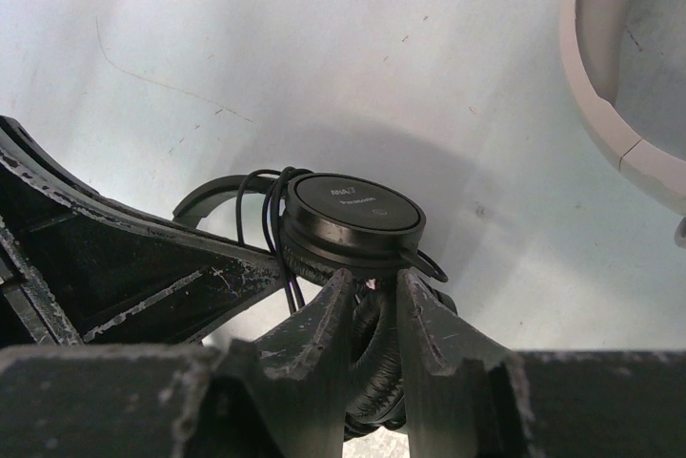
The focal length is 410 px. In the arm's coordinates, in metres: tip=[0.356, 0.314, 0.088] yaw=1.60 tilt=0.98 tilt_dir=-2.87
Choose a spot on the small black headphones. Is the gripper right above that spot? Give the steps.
Small black headphones: at (350, 224)
Going straight down, the gripper lands at: (393, 274)
Gap right in the picture ≈ -0.016 m
Gap up in the picture ≈ 0.021 m
Picture right, in the arm's axes = (cos(yaw), sin(yaw)) = (cos(1.60), sin(1.60)) = (-0.029, 1.000)
Picture up, in the arm's axes = (-sin(yaw), cos(yaw)) = (-1.000, -0.029)
Move = gap right × picture right + gap up × picture up = -0.016 × (-0.029, 1.000) + 0.021 × (-1.000, -0.029) = (-0.021, -0.017) m
New position = tip + move = (0.356, 0.314) + (-0.021, -0.017) = (0.335, 0.297) m
Distance to move = √((-0.021)² + (-0.017)²) = 0.027 m
Lined up (within 0.02 m)? 0.027 ≥ 0.02, so no
